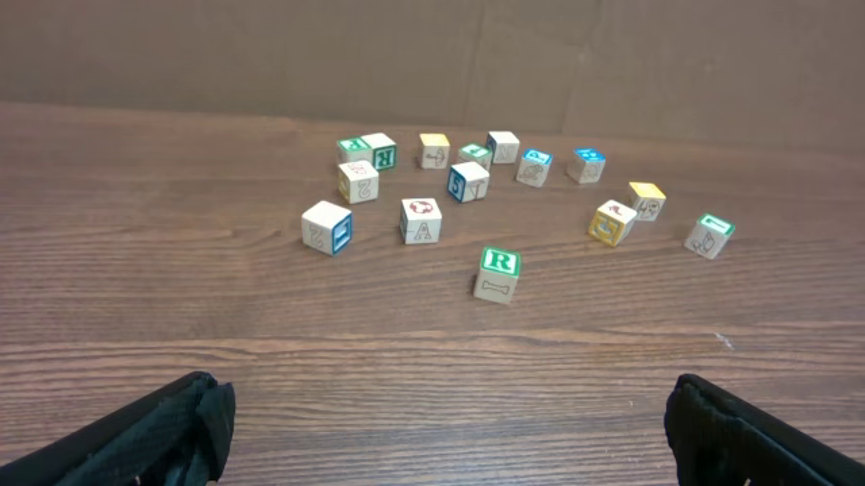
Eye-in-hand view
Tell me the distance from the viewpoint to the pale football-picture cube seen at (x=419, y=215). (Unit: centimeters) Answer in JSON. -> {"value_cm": 37.9}
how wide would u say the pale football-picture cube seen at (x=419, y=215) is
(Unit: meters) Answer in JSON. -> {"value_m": 0.035}
